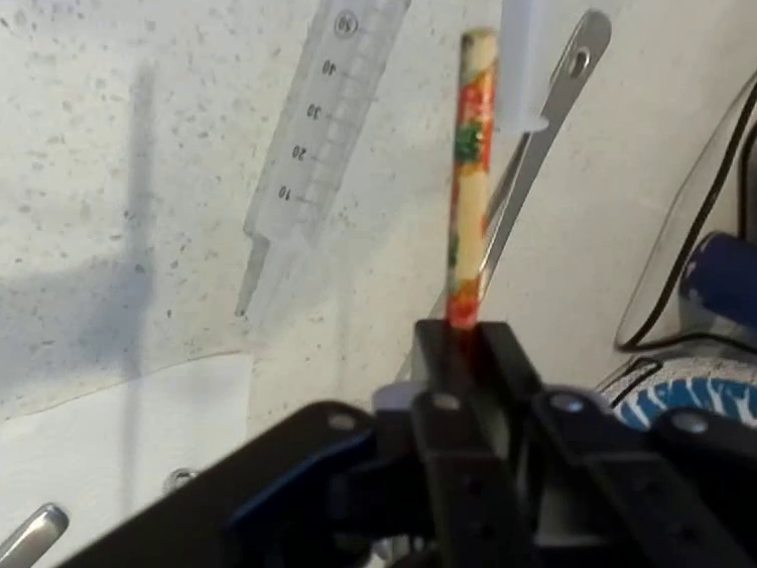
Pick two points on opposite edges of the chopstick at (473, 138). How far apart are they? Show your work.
Physical size ≈ 6.3 cm
Edge pixels: (462, 329), (480, 28)
Size in the image = √((480 − 462)² + (329 − 28)²) = 302 px
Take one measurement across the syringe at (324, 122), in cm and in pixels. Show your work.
Physical size ≈ 3.4 cm
Edge pixels: (282, 108), (359, 135)
Size in the image = √((359 − 282)² + (135 − 108)²) = 82 px
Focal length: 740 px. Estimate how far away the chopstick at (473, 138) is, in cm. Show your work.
Depth = focal length × physical size / size in the image = 740 × 6.3 / 302 = 15.4 cm
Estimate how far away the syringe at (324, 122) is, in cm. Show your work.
Depth = focal length × physical size / size in the image = 740 × 3.4 / 82 = 30.7 cm
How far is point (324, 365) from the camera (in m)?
0.402
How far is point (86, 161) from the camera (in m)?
0.260
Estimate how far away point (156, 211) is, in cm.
28.8
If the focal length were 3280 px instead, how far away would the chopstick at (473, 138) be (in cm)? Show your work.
Depth = focal length × physical size / size in the image = 3280 × 6.3 / 302 = 68.4 cm
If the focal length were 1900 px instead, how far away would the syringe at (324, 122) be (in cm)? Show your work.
Depth = focal length × physical size / size in the image = 1900 × 3.4 / 82 = 78.8 cm
